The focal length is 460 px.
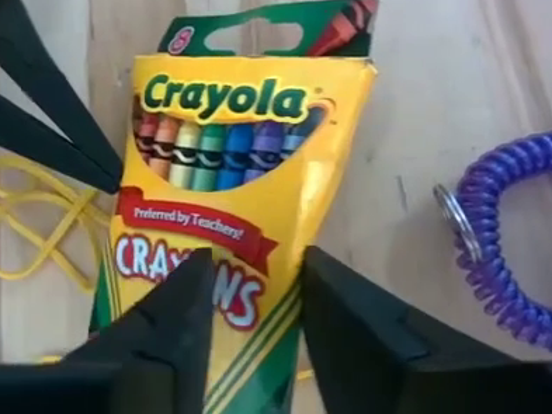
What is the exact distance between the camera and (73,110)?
0.352 feet

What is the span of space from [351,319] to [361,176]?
0.07 meters

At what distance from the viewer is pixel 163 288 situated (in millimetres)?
81

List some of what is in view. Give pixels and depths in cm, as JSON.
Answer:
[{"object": "crayon box", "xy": [231, 184], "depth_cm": 10.4}]

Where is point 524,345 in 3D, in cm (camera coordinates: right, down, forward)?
(6.2, 3.5, 12.4)

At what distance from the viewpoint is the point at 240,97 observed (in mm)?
106

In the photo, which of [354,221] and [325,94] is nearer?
[325,94]

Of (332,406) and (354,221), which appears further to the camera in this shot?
(354,221)

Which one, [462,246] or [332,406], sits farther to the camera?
[462,246]

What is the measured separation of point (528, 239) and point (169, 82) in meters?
0.10

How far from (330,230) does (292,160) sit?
0.04 meters

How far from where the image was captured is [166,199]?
10.9 centimetres

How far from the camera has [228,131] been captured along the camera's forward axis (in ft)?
0.35

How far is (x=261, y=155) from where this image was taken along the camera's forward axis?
0.10 meters

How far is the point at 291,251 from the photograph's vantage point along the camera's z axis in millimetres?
99

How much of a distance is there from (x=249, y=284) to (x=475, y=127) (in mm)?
80

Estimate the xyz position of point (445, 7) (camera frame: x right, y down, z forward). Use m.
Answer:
(0.050, -0.060, 0.142)

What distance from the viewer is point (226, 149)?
106 millimetres
